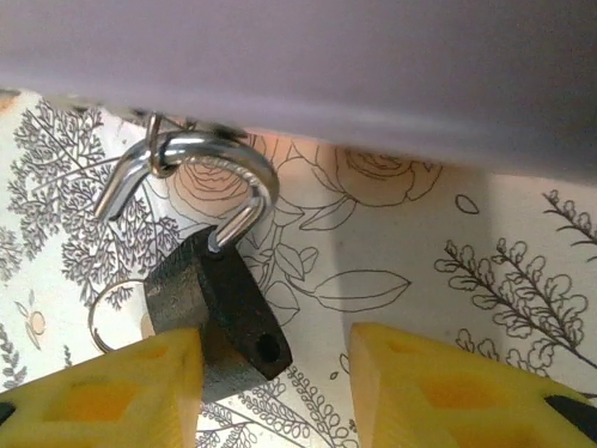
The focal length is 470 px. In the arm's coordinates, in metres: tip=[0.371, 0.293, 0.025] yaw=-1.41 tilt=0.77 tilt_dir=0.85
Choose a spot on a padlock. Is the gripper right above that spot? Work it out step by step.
Padlock: at (213, 304)
Going straight down, the gripper lands at: (285, 346)
Offset right in the image ≈ -0.012 m
Offset up in the image ≈ 0.009 m
Image right, in the arm's axes = (cos(yaw), sin(yaw)) = (cos(-1.41), sin(-1.41)) = (0.160, -0.987)
Image up, in the arm's axes = (-sin(yaw), cos(yaw)) = (0.987, 0.160)
Move = offset right × image right + offset up × image up = -0.012 × (0.160, -0.987) + 0.009 × (0.987, 0.160) = (0.007, 0.013) m
Goal = tip + move = (0.371, 0.293) + (0.007, 0.013) = (0.378, 0.306) m
Length of the move = √(0.007² + 0.013²) = 0.015 m
Lined up (within 0.02 m)? 0.015 < 0.02, so yes
